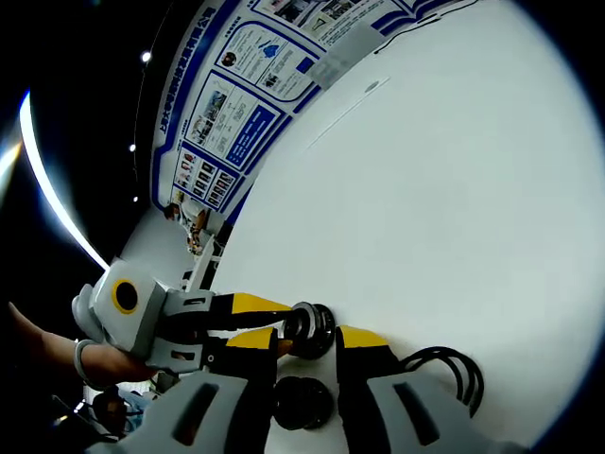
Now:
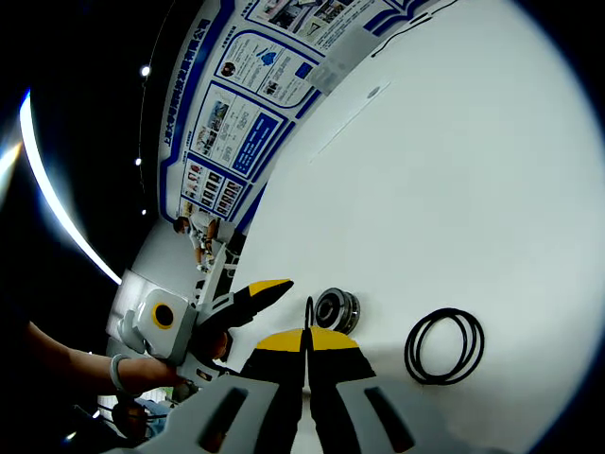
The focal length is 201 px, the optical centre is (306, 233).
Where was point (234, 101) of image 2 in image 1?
[233, 92]
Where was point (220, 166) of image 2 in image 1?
[214, 157]
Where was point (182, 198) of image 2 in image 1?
[174, 186]
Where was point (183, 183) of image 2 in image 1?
[176, 171]
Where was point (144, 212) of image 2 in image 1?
[135, 199]
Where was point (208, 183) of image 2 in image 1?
[201, 173]
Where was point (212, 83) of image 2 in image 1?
[211, 72]
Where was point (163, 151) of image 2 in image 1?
[157, 139]
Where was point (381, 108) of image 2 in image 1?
[378, 103]
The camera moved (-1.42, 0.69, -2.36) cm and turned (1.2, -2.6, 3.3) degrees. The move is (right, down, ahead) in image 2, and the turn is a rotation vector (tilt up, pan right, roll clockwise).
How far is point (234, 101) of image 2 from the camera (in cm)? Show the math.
In image 1: (233, 92)
Lens distortion: too large to triangulate
Depth by eye ≈ 183.0 cm
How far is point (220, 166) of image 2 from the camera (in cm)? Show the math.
In image 1: (214, 157)
Lens distortion: too large to triangulate
Depth by eye ≈ 265.7 cm
